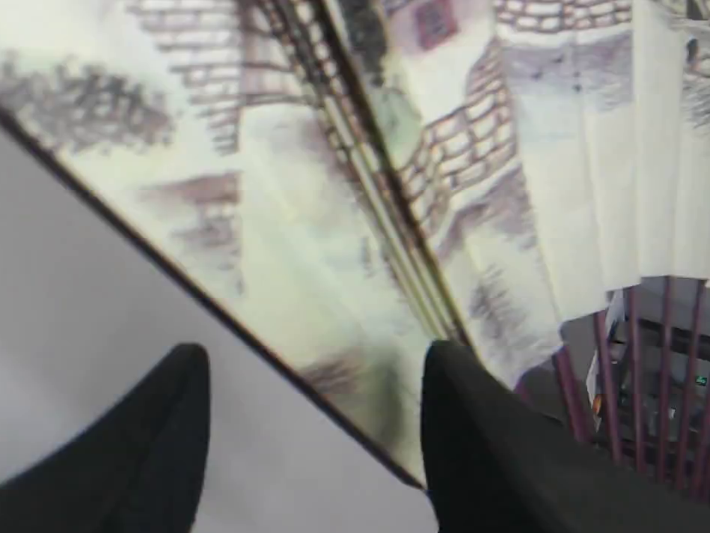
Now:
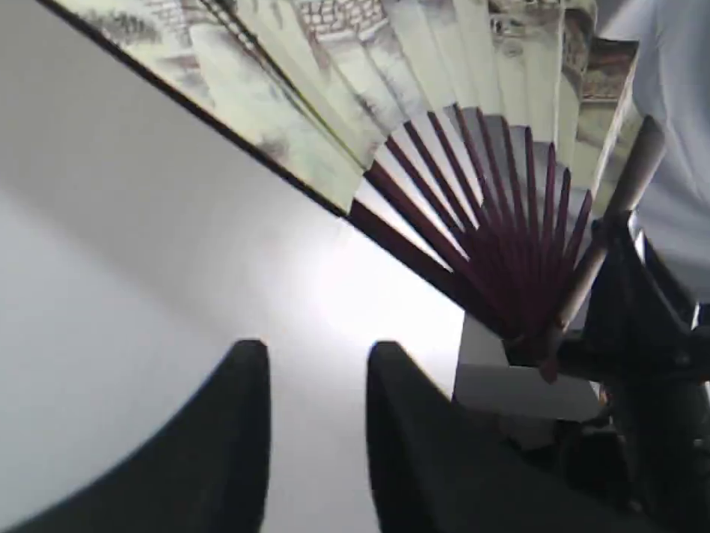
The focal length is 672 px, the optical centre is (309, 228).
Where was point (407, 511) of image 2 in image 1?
on the gripper
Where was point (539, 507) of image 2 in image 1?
on the gripper
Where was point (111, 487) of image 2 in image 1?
on the gripper
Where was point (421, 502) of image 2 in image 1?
on the gripper
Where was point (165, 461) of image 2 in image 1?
on the gripper
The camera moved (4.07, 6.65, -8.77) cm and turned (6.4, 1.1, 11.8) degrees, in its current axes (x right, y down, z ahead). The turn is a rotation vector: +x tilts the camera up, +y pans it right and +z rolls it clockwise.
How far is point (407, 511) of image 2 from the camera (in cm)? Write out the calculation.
Match in image 1: it moves with the camera, so can't triangulate
Depth by eye ≈ 9.2 cm
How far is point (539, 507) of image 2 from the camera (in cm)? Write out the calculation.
Match in image 1: it moves with the camera, so can't triangulate
Depth by eye ≈ 6.6 cm
